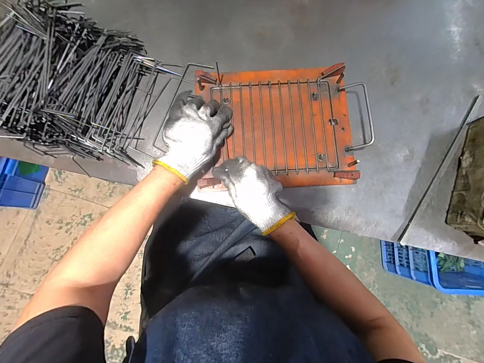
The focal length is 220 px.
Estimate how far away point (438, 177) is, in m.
0.434
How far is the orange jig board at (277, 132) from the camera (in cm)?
43.3
